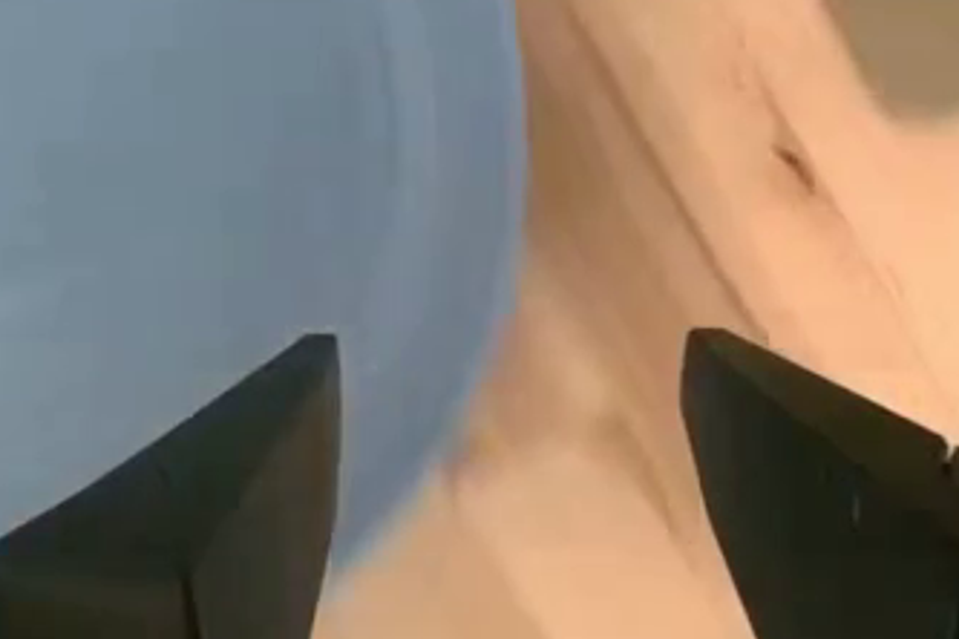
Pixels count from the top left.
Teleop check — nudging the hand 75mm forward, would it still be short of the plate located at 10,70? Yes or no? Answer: yes
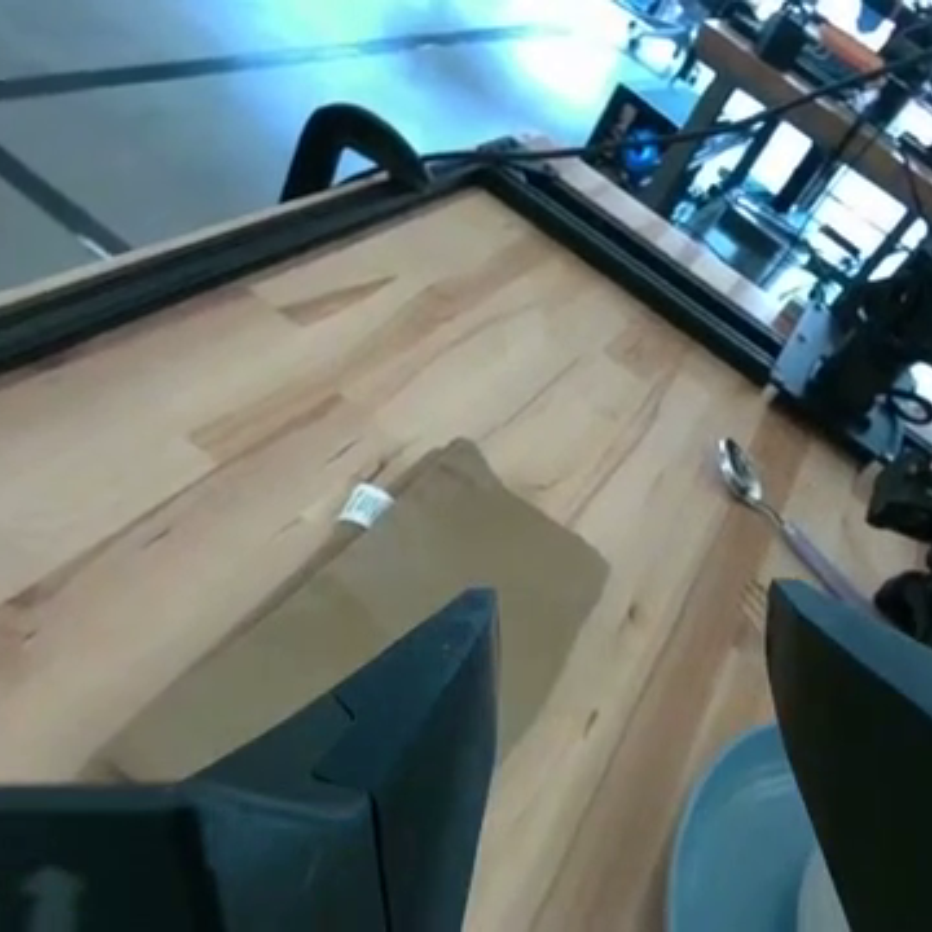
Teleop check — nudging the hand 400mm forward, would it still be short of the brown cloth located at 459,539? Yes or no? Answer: no
